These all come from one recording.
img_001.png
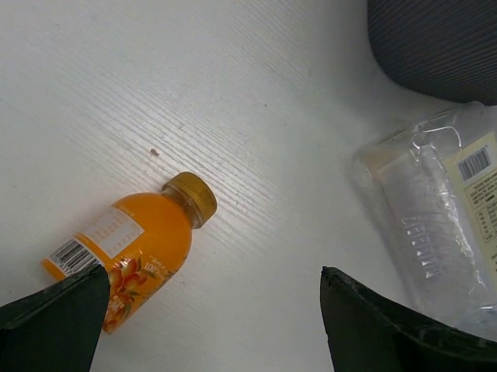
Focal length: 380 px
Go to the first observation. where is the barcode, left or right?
right
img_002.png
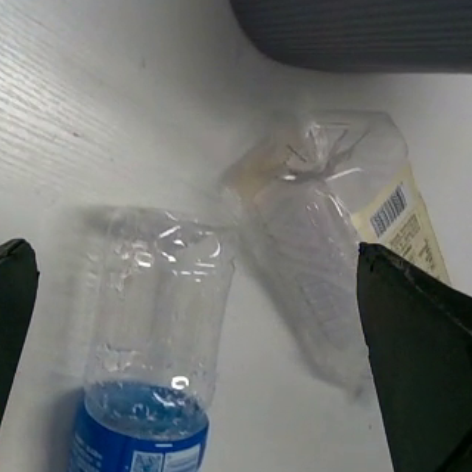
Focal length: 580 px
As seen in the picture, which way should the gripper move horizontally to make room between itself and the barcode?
left
